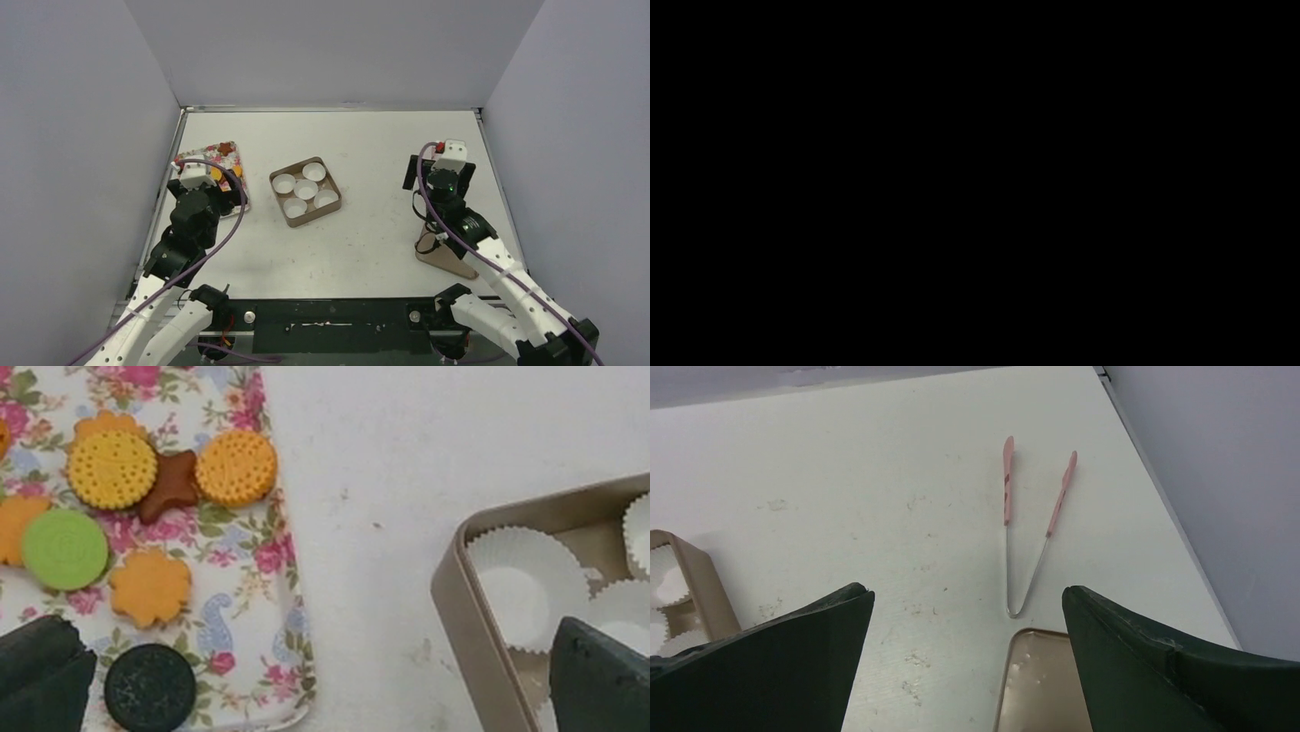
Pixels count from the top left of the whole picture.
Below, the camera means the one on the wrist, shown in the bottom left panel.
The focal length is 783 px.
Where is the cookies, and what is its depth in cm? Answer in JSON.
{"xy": [112, 467], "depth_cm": 43.5}
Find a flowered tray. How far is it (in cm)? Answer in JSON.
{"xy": [11, 370], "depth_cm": 48.1}
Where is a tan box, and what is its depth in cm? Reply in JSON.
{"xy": [489, 696], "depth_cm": 39.9}
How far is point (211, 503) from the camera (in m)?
0.45
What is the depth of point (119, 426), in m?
0.45
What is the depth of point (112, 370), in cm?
49.1
